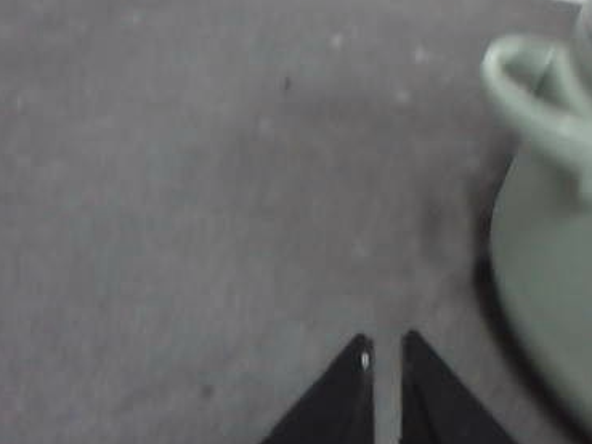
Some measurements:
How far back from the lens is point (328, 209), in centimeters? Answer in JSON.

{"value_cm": 37.0}

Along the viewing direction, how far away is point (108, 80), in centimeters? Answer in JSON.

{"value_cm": 44.0}

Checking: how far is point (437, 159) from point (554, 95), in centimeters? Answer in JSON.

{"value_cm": 16.6}

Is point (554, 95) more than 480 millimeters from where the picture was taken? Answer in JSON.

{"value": false}

